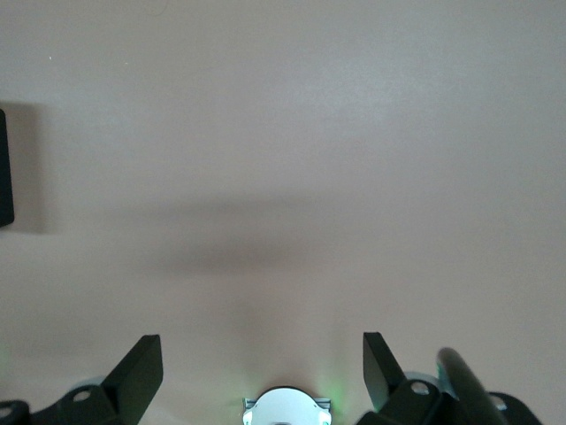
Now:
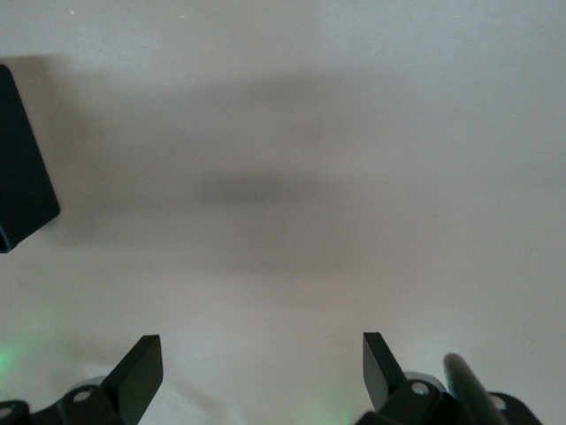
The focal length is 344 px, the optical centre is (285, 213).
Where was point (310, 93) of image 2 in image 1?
[210, 108]
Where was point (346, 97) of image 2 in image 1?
[232, 111]
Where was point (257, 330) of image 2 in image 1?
[178, 298]
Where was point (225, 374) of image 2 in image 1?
hidden
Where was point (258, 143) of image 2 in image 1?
[177, 142]
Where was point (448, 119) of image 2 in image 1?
[295, 123]
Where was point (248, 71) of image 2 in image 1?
[170, 94]
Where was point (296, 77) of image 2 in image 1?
[201, 98]
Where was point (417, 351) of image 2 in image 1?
[301, 303]
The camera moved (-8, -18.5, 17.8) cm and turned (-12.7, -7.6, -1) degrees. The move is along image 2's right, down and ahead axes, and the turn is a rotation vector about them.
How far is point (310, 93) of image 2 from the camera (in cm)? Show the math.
Same point in image 1: (210, 108)
Lens distortion: small
Corrected for the turn = (210, 108) rotated by (12.7, 7.6, 1) degrees = (255, 19)
Shift in y = 19 - 93 = -74 px
Pixels from centre = 19 - 213 = -194 px
Depth = (focal length * move down - pixels from centre * move ahead) / shift = (344 * (-18.5) - (-194) * 17.8) / (-74) = (-6364 - (-3453.2)) / (-74) = -2910.8 / (-74) = 39.3 cm
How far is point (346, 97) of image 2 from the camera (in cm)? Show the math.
Same point in image 1: (232, 111)
Lens distortion: small
Corrected for the turn = (232, 111) rotated by (12.7, 7.6, 1) degrees = (278, 22)
Shift in y = 22 - 97 = -75 px
Pixels from centre = 22 - 213 = -191 px
Depth = (focal length * move down - pixels from centre * move ahead) / shift = (344 * (-18.5) - (-191) * 17.8) / (-75) = (-6364 - (-3399.8)) / (-75) = -2964.2 / (-75) = 39.5 cm
